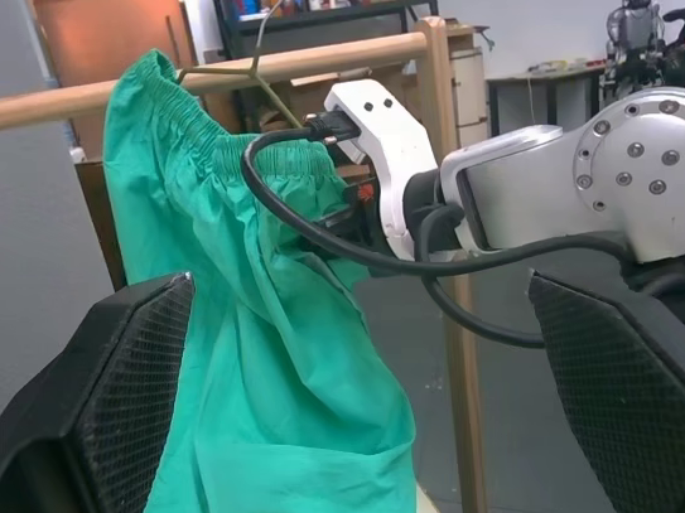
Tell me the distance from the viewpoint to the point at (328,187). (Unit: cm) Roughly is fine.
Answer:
28
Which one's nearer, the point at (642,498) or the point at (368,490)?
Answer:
point at (642,498)
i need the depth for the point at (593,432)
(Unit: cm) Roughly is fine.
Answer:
8
